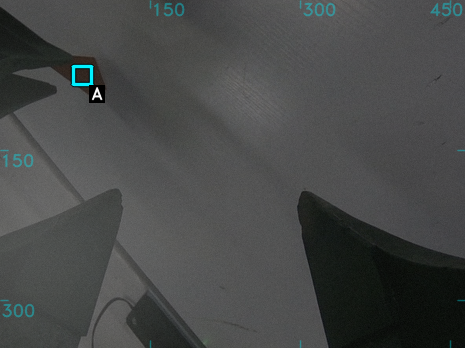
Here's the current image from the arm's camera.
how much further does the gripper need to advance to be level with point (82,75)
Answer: about 0.223 m
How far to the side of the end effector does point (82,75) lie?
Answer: left by 0.158 m
